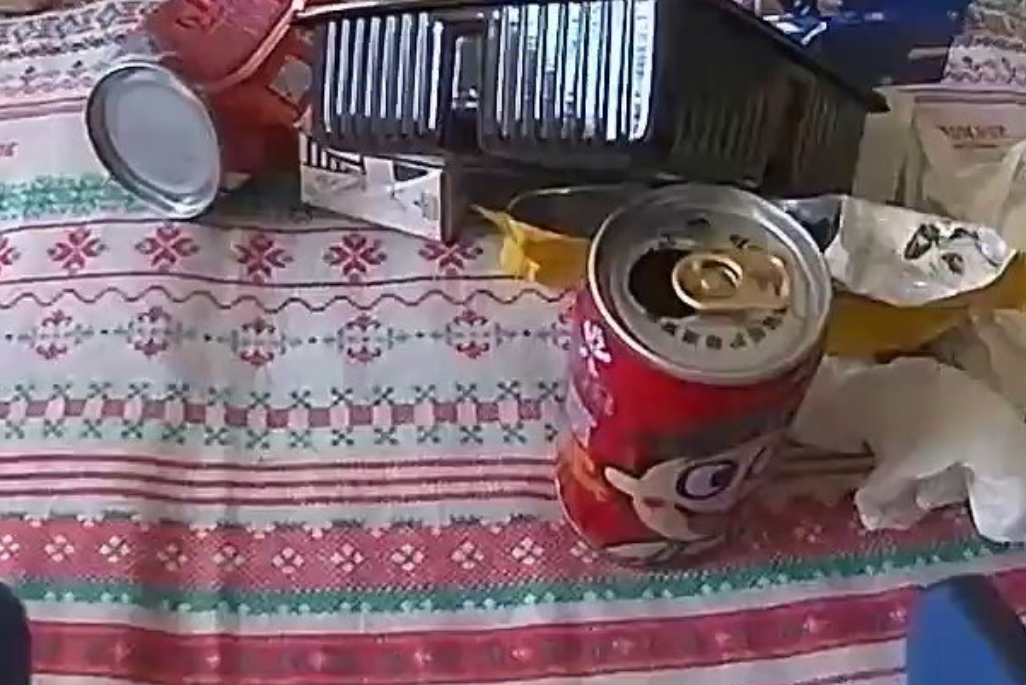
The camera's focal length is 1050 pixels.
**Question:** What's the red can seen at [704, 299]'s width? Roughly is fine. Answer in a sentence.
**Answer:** The width across the red can seen at [704, 299] works out to 46 millimetres.

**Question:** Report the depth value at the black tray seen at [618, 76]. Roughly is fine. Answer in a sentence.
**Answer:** From the viewpoint of this photo, the black tray seen at [618, 76] is 190 millimetres away.

